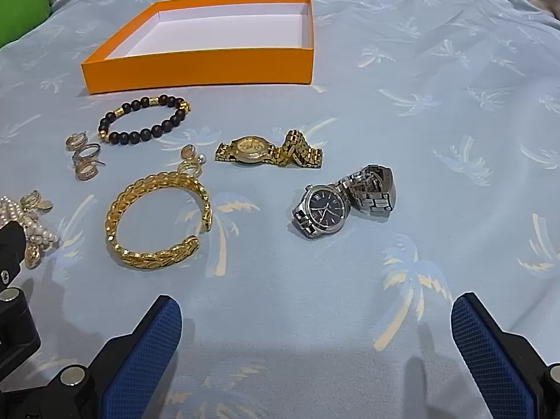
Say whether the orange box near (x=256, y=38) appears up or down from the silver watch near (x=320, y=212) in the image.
up
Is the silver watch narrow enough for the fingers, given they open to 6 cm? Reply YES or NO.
YES
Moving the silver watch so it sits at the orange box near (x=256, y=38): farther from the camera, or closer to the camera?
farther
